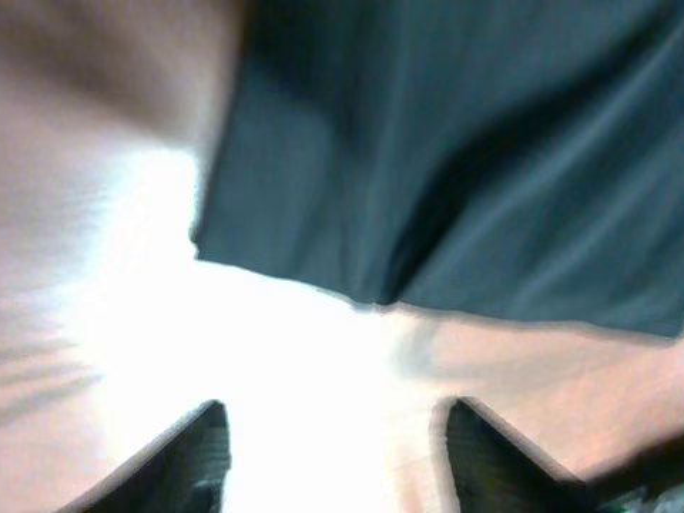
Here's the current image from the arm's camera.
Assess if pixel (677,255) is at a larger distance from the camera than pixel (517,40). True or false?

True

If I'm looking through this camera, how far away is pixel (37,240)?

I'd estimate 14.0 centimeters.

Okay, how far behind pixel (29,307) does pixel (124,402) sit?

That's about 2.7 centimeters.

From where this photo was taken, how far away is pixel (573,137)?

Its depth is about 18.5 centimeters.

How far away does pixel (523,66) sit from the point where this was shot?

About 16.5 centimeters from the camera.

